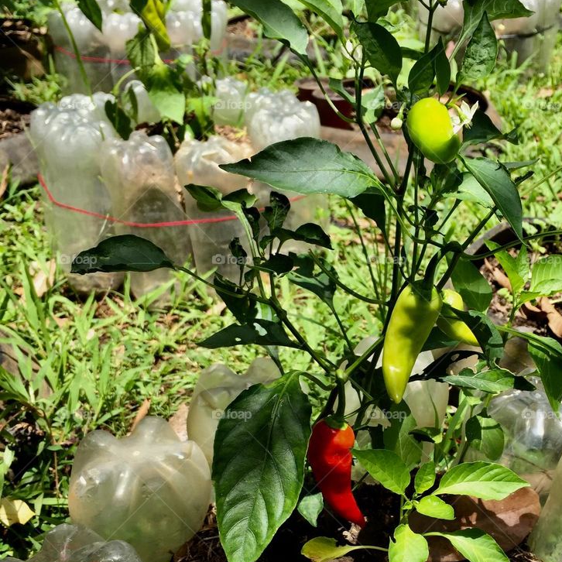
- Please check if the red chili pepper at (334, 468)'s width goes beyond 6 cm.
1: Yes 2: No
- 2
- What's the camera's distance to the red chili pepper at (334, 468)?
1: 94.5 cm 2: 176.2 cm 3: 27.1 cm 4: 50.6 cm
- 1
